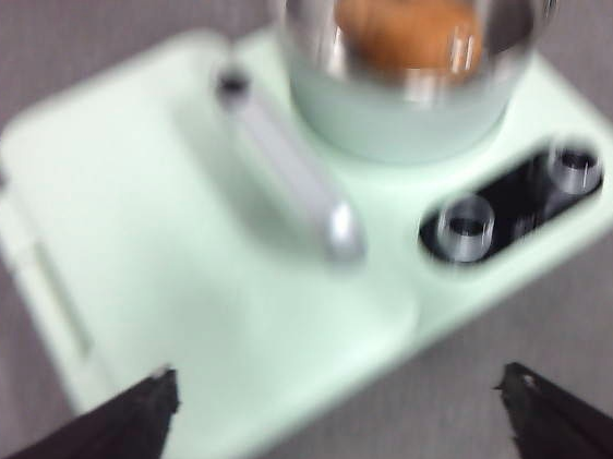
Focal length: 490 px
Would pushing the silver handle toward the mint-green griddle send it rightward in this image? No.
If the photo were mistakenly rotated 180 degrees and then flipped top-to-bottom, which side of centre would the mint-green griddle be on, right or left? Right.
